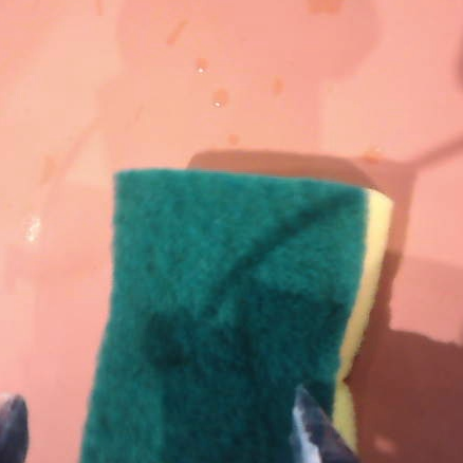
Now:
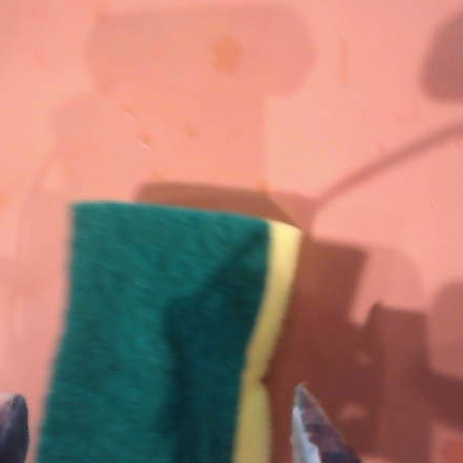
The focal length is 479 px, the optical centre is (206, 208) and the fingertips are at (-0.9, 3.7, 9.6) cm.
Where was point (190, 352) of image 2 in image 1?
[266, 347]
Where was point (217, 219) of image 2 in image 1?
[297, 188]
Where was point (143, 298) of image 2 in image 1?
[206, 282]
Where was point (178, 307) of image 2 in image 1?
[249, 292]
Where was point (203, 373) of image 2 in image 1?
[281, 372]
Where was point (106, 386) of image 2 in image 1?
[163, 383]
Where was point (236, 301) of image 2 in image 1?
[324, 289]
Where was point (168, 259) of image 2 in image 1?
[236, 235]
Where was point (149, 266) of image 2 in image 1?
[213, 244]
